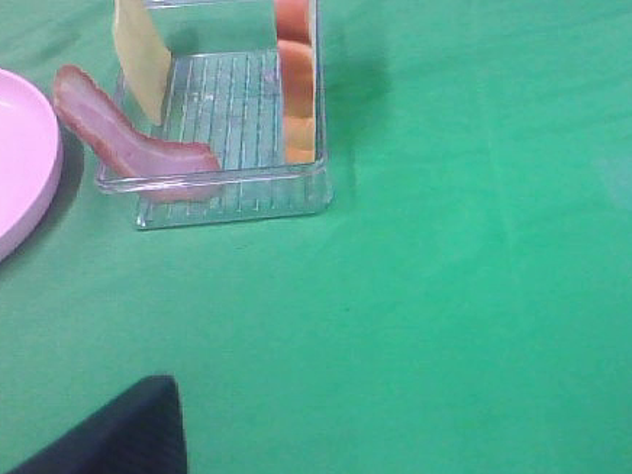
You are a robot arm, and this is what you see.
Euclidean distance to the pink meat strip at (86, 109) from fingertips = 36 centimetres
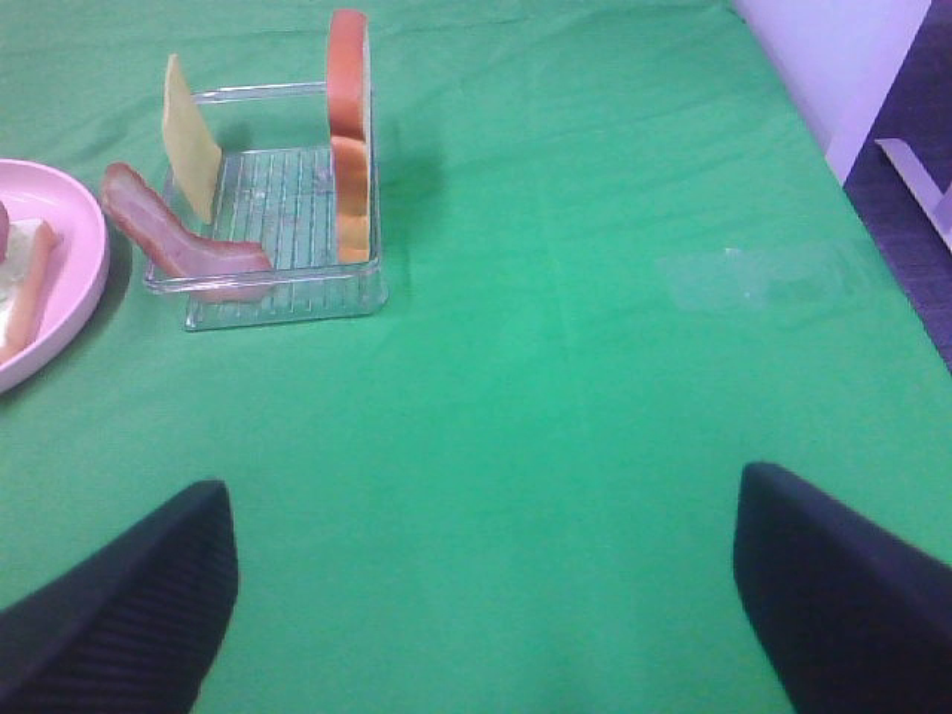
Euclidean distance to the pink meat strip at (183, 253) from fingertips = 38 centimetres
